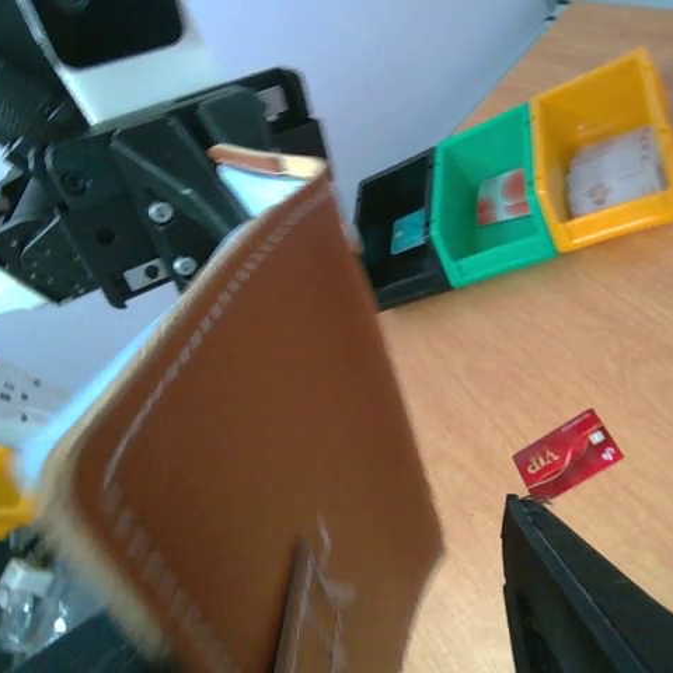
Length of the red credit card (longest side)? 84 millimetres
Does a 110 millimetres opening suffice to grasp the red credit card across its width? Yes
